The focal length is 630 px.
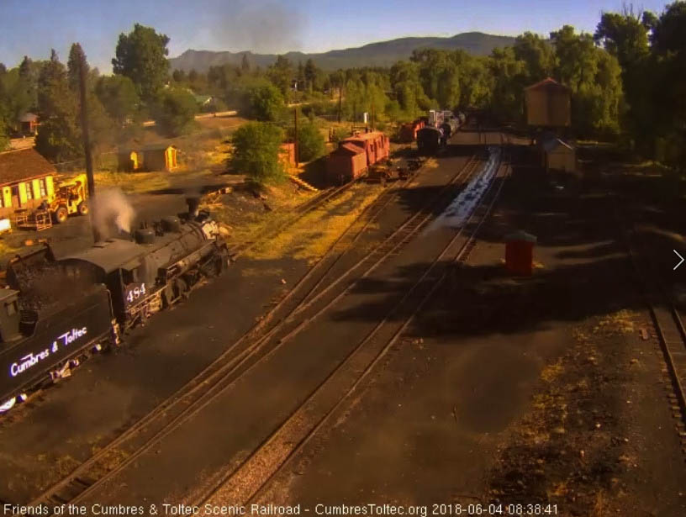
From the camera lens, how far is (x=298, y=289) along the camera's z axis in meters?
19.3

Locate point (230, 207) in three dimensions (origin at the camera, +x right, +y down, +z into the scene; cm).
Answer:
(-535, -244, 3011)

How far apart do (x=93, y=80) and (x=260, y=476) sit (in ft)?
202

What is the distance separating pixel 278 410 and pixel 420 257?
11.7 m

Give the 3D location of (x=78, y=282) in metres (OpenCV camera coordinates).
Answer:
(-5.80, 0.52, 13.87)

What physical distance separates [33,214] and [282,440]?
2297cm

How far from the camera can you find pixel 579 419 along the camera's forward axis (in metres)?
11.4

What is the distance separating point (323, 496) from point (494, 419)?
3.80 meters

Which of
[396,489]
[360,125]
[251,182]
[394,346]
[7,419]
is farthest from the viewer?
[360,125]

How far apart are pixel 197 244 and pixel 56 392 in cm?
720

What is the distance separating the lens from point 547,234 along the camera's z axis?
25.5 metres

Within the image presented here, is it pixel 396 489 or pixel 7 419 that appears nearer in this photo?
pixel 396 489

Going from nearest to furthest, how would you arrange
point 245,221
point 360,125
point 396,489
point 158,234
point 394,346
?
point 396,489
point 394,346
point 158,234
point 245,221
point 360,125

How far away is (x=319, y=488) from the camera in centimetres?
971

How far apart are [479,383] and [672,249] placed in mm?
13602

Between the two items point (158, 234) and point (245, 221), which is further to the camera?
point (245, 221)

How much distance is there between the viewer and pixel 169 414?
12.0 meters

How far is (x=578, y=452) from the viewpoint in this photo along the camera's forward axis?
33.8 ft

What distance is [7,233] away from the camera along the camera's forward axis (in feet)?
90.5

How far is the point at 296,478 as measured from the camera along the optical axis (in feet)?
32.7

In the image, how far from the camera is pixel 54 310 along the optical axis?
486 inches

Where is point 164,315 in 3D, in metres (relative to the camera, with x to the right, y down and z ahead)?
(-4.90, 1.57, 17.34)

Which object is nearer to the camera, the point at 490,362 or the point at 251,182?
the point at 490,362
